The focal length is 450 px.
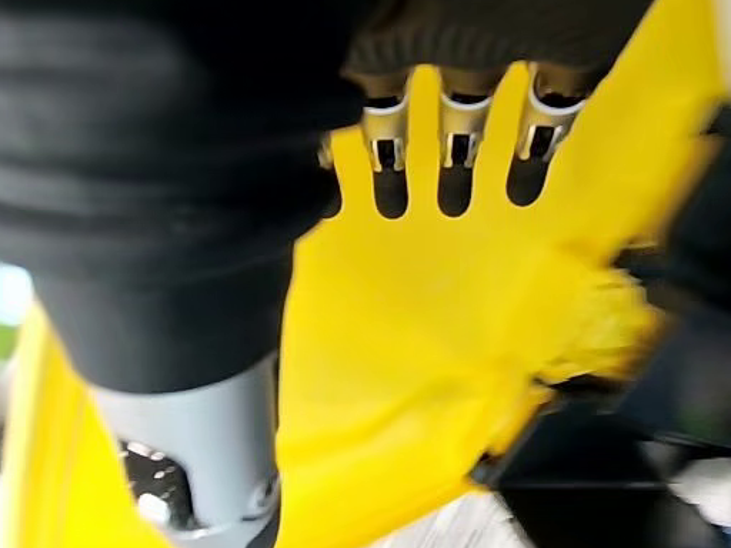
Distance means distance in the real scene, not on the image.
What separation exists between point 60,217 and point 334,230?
168mm

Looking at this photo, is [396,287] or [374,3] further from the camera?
[396,287]

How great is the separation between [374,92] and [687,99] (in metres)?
0.25

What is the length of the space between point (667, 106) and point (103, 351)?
0.31 m

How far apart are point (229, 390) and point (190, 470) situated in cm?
1.4

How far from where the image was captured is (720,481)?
1.520 feet

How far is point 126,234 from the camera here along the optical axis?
0.158 ft

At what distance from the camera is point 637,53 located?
0.762 ft

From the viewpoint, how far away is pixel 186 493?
0.07 m

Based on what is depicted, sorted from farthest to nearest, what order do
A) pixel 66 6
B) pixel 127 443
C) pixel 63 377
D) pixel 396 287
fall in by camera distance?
1. pixel 396 287
2. pixel 63 377
3. pixel 127 443
4. pixel 66 6

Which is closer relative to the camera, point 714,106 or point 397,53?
point 397,53

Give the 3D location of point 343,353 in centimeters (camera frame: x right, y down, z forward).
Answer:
(-1.2, 4.2, 23.6)

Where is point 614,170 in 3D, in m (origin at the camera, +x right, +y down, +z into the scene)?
(0.146, -0.060, 0.268)

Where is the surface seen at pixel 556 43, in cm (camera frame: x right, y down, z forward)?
(3.0, -3.6, 7.4)

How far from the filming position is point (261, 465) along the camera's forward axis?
0.07 m

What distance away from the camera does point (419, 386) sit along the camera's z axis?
28.3 centimetres

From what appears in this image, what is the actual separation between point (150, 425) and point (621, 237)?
0.31 m

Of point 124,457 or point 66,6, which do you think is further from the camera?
point 124,457

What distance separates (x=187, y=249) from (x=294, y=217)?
1.5 cm

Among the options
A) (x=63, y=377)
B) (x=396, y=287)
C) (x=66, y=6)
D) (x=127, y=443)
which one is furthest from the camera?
(x=396, y=287)

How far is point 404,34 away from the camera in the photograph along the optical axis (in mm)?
66

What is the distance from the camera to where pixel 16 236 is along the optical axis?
0.159 ft

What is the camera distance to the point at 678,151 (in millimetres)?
285
